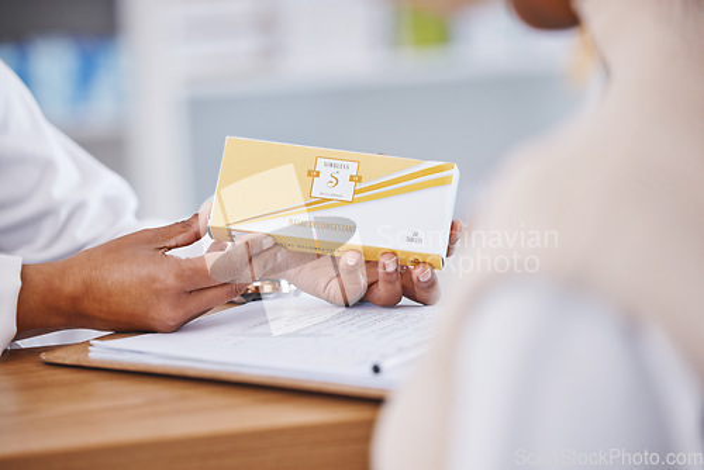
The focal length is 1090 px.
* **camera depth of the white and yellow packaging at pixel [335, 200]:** 76.3 centimetres
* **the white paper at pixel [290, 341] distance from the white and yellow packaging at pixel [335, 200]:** 12.1 centimetres
